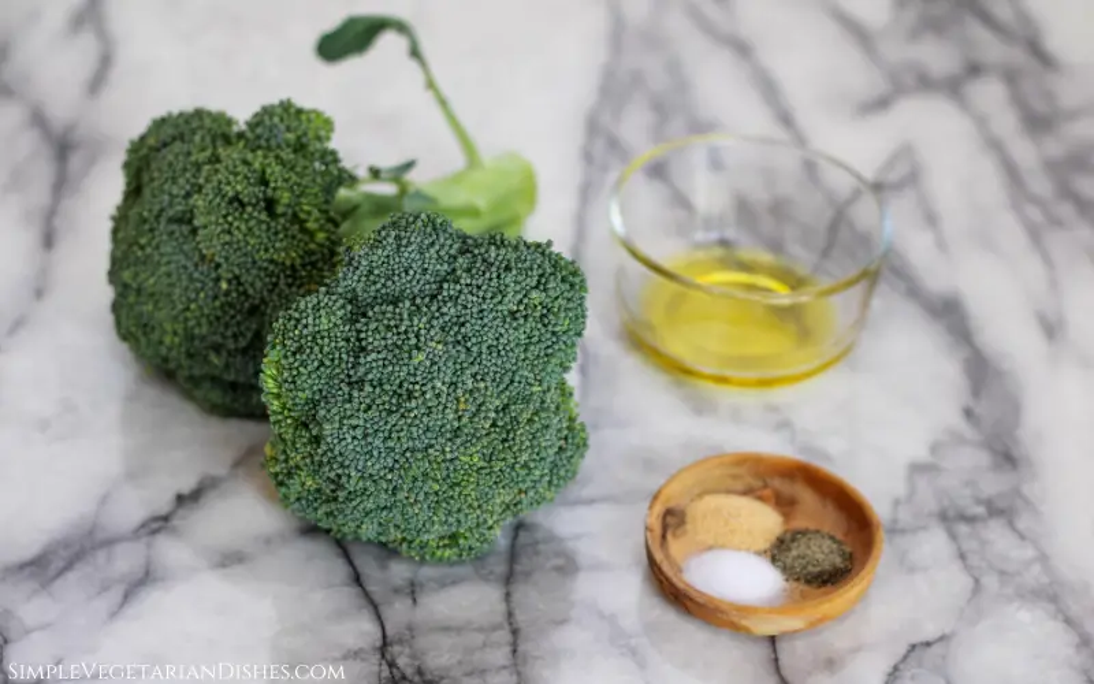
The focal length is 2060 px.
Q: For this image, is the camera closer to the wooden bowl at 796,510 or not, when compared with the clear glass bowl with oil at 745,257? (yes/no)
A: yes
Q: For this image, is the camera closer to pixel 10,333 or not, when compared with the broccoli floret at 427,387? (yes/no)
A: no
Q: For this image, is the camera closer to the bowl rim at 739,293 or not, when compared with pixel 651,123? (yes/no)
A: yes
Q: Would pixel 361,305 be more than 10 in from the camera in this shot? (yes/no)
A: yes
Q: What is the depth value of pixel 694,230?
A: 80.4 cm
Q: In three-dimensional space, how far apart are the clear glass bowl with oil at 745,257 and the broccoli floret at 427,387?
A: 20.6 cm
